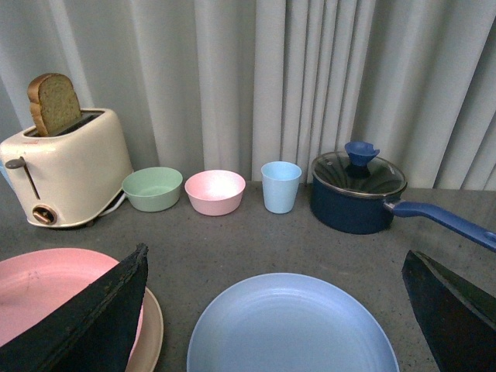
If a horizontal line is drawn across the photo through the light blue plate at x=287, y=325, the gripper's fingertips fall above it.
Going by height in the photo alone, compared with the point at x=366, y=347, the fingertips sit higher.
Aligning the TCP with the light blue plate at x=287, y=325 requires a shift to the right.
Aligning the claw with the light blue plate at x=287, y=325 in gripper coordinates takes 4.0 cm right and 26.5 cm down.
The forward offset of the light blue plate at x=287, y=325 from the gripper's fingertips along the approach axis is 16.8 cm.
